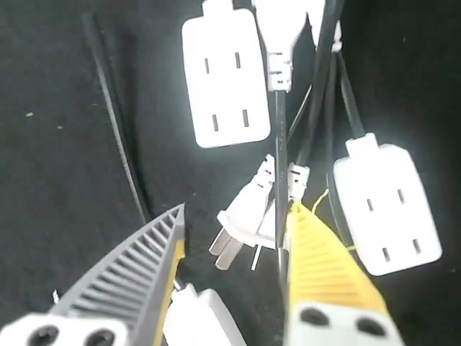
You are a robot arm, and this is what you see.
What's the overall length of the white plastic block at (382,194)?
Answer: 5.6cm.
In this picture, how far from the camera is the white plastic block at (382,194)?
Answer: 13.1cm.
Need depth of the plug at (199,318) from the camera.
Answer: 15.7cm.
